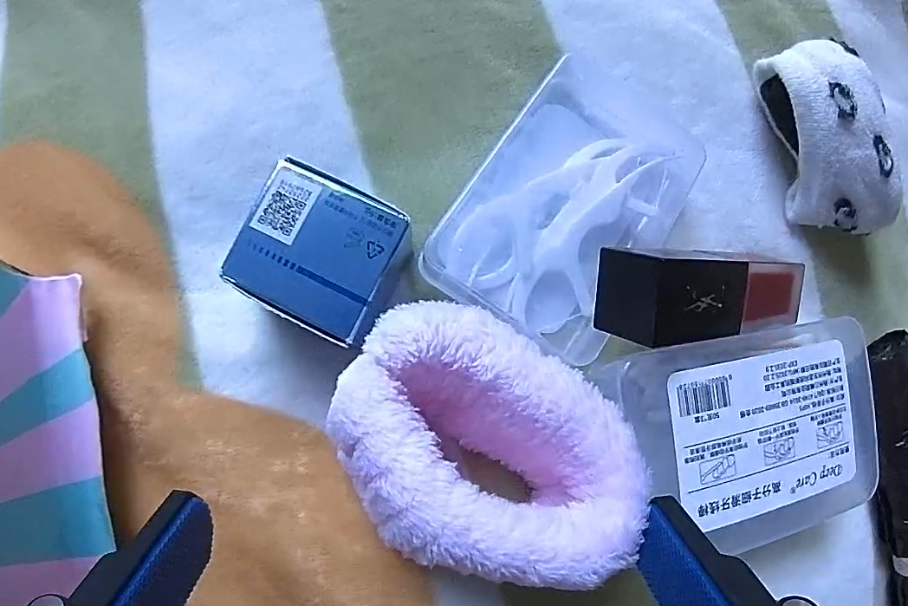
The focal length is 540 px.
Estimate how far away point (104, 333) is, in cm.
14.2
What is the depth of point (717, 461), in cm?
11.1
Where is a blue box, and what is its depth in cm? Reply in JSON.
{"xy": [316, 250], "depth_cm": 11.9}
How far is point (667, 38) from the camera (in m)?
0.143
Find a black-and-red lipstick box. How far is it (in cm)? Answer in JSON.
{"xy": [693, 294], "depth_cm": 11.1}
